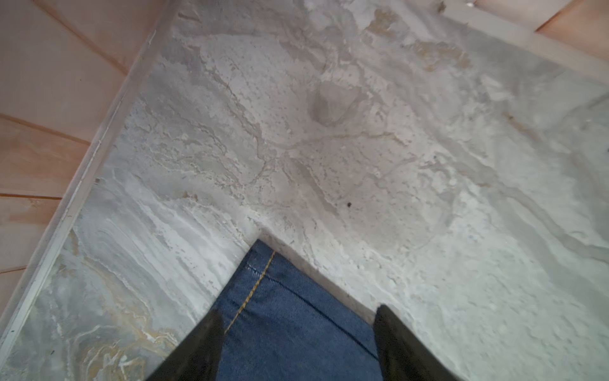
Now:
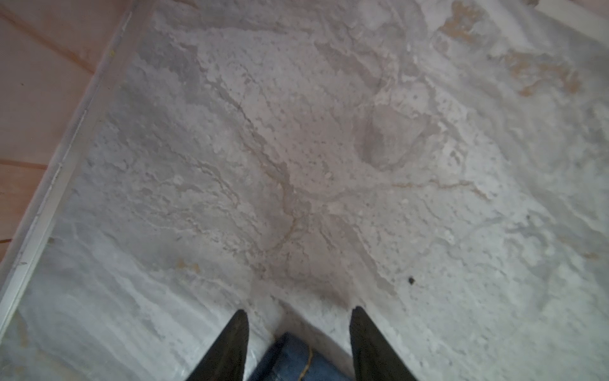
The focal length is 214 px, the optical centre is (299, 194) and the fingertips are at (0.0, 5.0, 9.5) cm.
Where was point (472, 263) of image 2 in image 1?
[394, 191]
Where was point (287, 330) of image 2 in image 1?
[258, 239]
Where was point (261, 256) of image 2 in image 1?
[241, 188]
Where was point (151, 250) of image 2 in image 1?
[165, 186]
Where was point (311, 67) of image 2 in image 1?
[276, 57]
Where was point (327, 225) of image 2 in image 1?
[288, 166]
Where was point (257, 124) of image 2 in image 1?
[239, 97]
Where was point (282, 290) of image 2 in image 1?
[256, 212]
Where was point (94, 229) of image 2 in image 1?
[126, 172]
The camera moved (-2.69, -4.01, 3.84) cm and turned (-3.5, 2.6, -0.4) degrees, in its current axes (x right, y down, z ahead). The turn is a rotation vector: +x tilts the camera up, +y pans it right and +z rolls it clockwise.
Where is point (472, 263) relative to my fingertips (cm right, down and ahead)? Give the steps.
In image 1: (394, 191)
Lens distortion: small
With the camera's turn undone = (394, 191) rotated by (3.5, -2.6, 0.4) degrees = (383, 179)
Parallax in x = 383 - 472 = -89 px
Pixels from centre = 383 - 299 = 84 px
Depth = (focal length * move right - pixels from centre * move ahead) / parallax = (214 * (-2.69) - 84 * 3.84) / (-89) = (-575.66 - 322.56) / (-89) = -898.22 / (-89) = 10.1 cm
Right of the camera ~ 8.2 cm
Down from the camera ~ 3.0 cm
Offset = (right, down, depth) - fingertips = (8.2, 3.0, 10.1) - (0.0, 5.0, 9.5) = (8.2, -2.0, 0.6) cm
Is that point where the fingertips would close? no
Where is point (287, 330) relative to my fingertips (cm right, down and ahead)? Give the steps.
In image 1: (258, 239)
Lens distortion: small
With the camera's turn undone = (258, 239) rotated by (3.5, -2.6, 0.4) degrees = (248, 226)
Parallax in y = 226 - 330 = -104 px
Pixels from centre = 226 - 194 = 32 px
Depth = (focal length * move down - pixels from centre * move ahead) / parallax = (214 * (-4.01) - 32 * 3.84) / (-104) = (-858.14 - 122.88) / (-104) = -981.02 / (-104) = 9.4 cm
Right of the camera ~ -0.5 cm
Down from the camera ~ 5.6 cm
Offset = (right, down, depth) - fingertips = (-0.5, 5.6, 9.4) - (0.0, 5.0, 9.5) = (-0.5, 0.6, -0.1) cm
Is that point where the fingertips would close? yes
